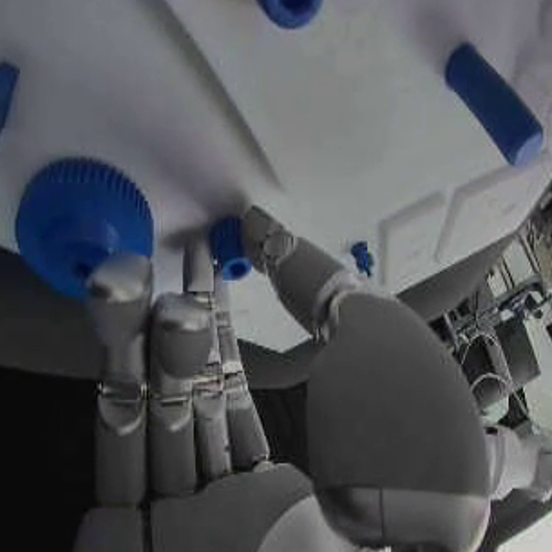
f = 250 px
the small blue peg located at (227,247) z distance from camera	0.116 m
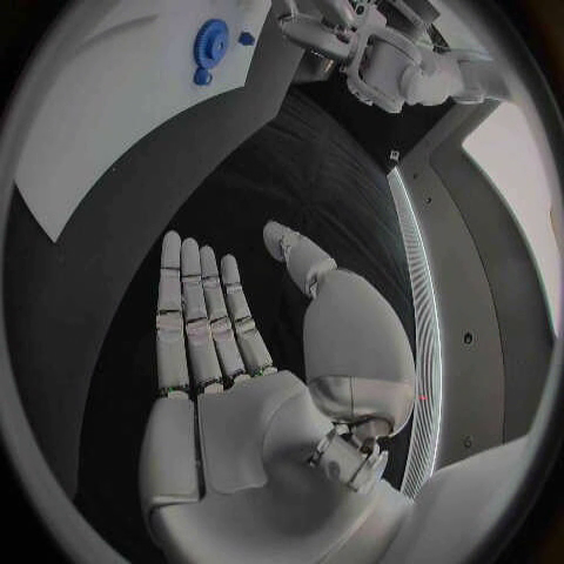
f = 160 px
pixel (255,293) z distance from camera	0.640 m
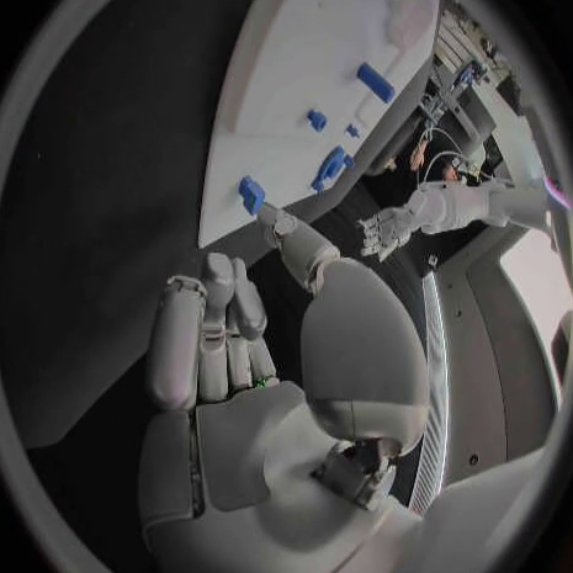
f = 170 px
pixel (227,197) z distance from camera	0.142 m
